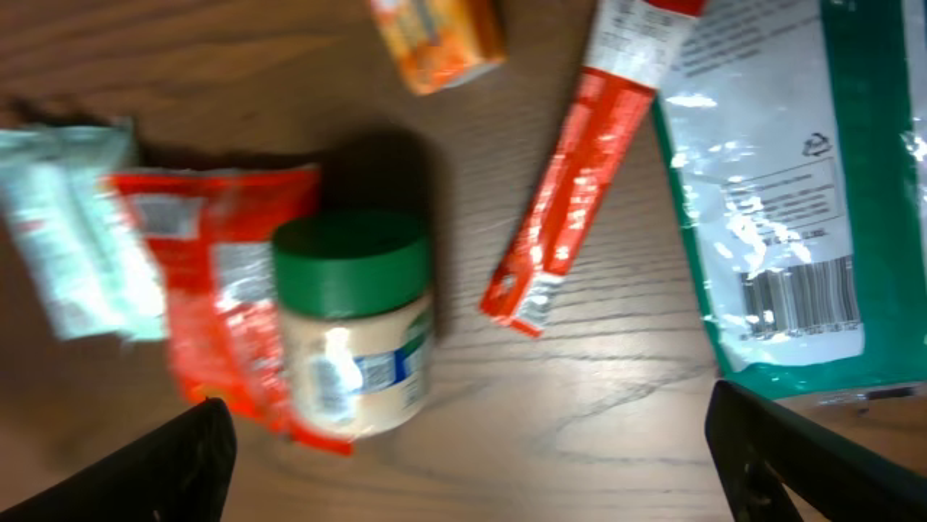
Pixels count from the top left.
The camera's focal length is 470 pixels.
1. Should the camera swing left or right to carry the red snack bag at column 207, row 215 away from the centre of the view?
A. right
B. left
A.
2. Which is horizontally closer to the image's right edge, the green-lidded jar or the barcode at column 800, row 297?
A. the barcode
B. the green-lidded jar
A.
3. If things can only be pushed leftward in the camera's view, which of the barcode or the green-lidded jar should be pushed to widen the gap between them?
A. the barcode
B. the green-lidded jar
B.
